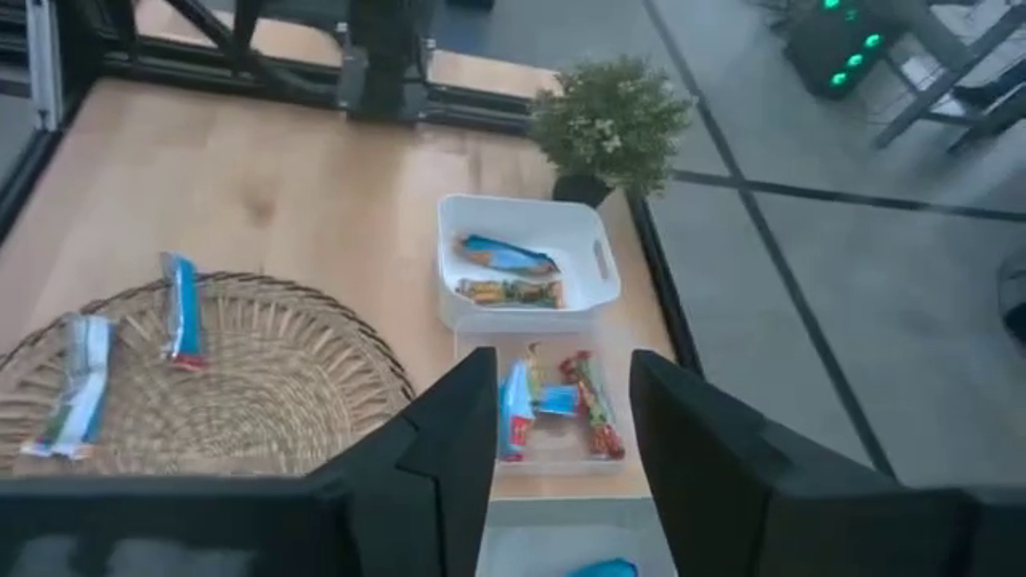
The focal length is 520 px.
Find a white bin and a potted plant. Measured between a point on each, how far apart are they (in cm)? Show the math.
White bin: pixel (557, 229), depth: about 63.8 cm
Potted plant: pixel (606, 121), depth: about 57.1 cm
Gap in the image plane: about 12.3 cm
Depth gap = 63.8 - 57.1 = 6.7 cm
Distance = sqrt(gap in the image plane^2 + depth gap^2) = sqrt(12.3^2 + 6.7^2) = 14.0 cm
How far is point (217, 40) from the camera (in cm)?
63.1
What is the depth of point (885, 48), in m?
3.04
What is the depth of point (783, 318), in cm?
201.5
